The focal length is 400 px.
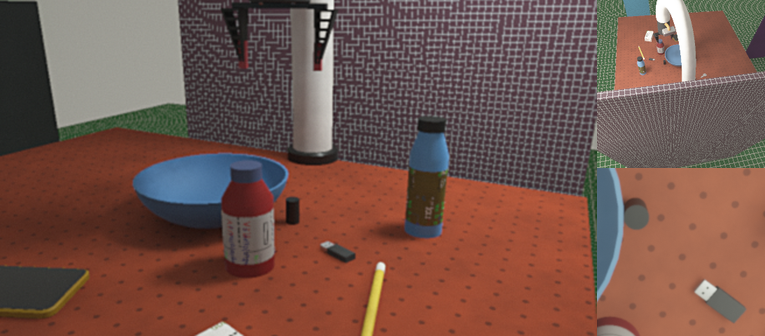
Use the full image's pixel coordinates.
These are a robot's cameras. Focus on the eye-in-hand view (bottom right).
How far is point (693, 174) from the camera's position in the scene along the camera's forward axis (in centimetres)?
29.2

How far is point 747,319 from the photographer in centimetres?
33.1

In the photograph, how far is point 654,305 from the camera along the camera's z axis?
0.32 metres

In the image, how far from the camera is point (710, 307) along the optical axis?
32.4 cm

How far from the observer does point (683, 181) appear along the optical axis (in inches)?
11.50

